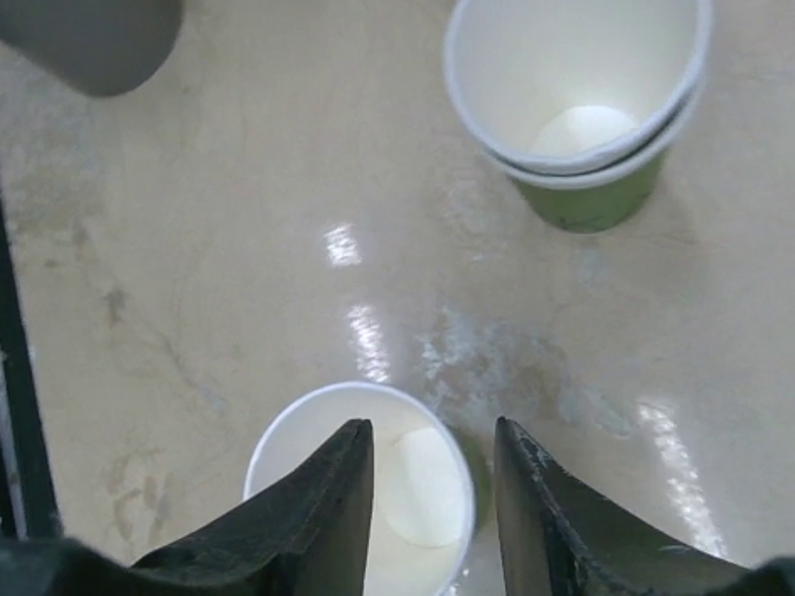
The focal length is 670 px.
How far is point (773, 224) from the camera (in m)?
0.32
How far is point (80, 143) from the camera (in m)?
0.44
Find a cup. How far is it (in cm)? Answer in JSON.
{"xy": [576, 44], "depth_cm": 28.3}
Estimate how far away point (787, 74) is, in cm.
32.3
